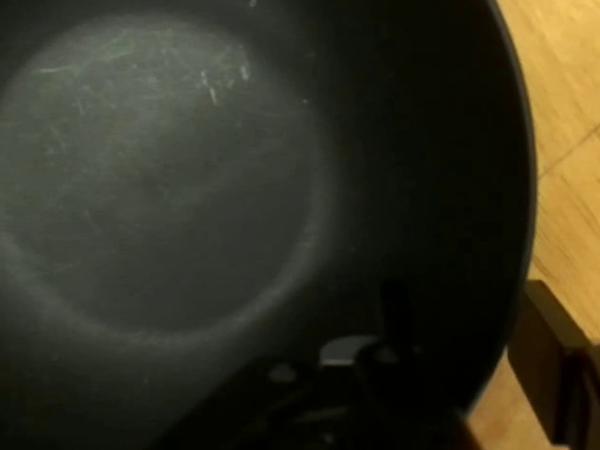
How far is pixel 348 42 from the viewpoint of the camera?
0.581 ft

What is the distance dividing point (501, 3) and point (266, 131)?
75 millimetres

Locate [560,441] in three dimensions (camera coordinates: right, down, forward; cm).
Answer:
(5.1, 4.3, 13.7)

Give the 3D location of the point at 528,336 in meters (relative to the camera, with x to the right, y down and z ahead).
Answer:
(0.051, 0.025, 0.155)

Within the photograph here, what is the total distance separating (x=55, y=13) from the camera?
18.7 cm

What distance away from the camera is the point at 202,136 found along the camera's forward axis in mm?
199

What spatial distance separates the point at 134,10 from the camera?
190mm

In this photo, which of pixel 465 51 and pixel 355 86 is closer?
pixel 465 51

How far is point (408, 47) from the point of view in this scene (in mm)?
164

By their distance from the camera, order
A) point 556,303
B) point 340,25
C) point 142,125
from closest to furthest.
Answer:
point 556,303
point 340,25
point 142,125

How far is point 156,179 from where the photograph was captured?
0.20 m

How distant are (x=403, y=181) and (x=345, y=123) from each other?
2.4 centimetres

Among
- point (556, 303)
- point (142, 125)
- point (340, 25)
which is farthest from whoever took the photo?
point (142, 125)

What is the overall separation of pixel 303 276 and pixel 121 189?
0.06 meters

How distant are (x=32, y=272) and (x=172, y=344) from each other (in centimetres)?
4.4

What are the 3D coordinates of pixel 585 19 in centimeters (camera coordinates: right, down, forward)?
(8.1, -5.8, 19.6)

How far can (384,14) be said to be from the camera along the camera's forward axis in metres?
0.16

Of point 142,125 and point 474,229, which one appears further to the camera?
point 142,125

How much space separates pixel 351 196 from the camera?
196mm

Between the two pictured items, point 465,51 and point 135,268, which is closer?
point 465,51

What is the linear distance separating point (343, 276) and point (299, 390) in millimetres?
81

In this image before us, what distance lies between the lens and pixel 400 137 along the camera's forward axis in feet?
0.59

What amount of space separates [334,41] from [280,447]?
10.7 centimetres
